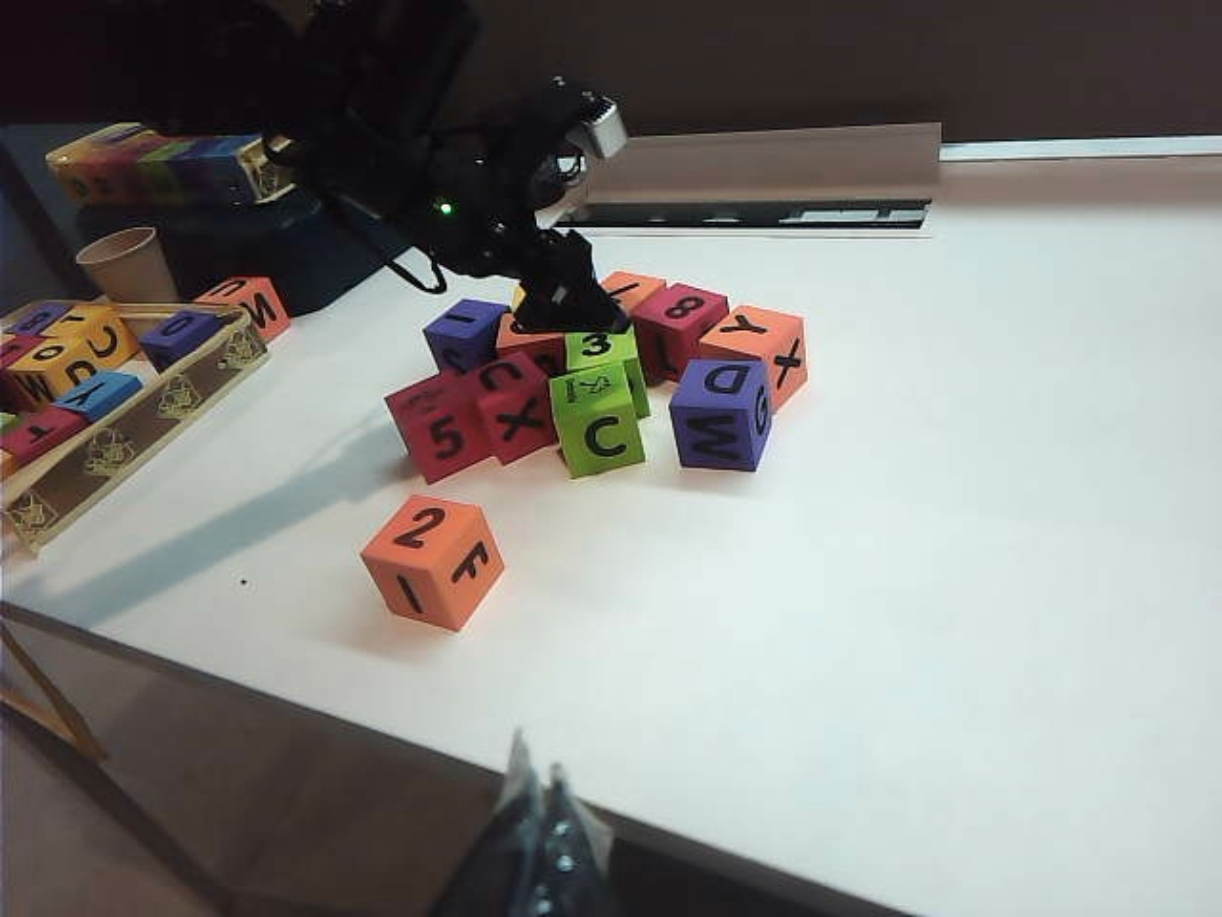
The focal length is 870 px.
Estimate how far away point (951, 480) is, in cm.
50.0
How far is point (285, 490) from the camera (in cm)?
63.1
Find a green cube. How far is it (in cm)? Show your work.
Position in the image: (592, 400)
Endpoints: (583, 369), (608, 469)
Span in pixels = sqrt((608 - 583)^2 + (469 - 369)^2) = 103 px
Real span ≈ 6.9 cm
Distance = focal length * real span / span in pixels = 870 * 6.9 / 103 = 58.3 cm
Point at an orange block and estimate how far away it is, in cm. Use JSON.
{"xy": [434, 562], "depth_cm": 46.3}
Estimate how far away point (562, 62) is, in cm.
91.5
